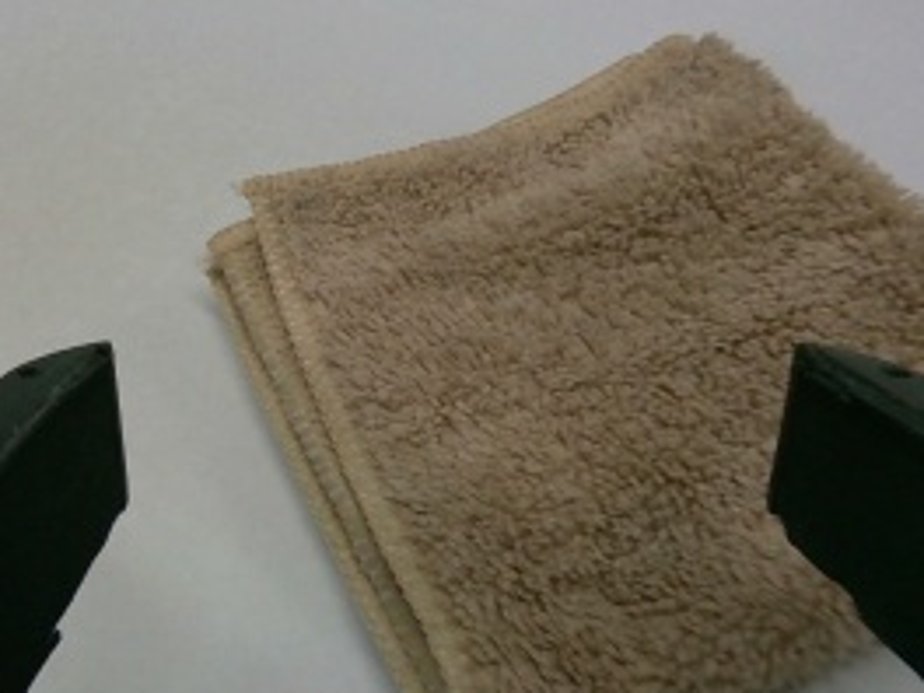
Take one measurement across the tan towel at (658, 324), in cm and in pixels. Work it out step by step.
True size ≈ 12.7 cm
Edge pixels: (547, 101), (827, 662)
Apparent size = √((827 − 547)² + (662 − 101)²) = 627 px
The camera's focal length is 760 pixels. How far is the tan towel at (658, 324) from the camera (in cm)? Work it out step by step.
Distance = focal length × true size / apparent size = 760 × 12.7 / 627 = 15.4 cm
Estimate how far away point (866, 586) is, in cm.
7.8
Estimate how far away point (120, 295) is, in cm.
18.4
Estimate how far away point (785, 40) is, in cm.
20.4
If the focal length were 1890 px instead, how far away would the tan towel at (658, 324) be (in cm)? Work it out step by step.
Distance = focal length × true size / apparent size = 1890 × 12.7 / 627 = 38.3 cm
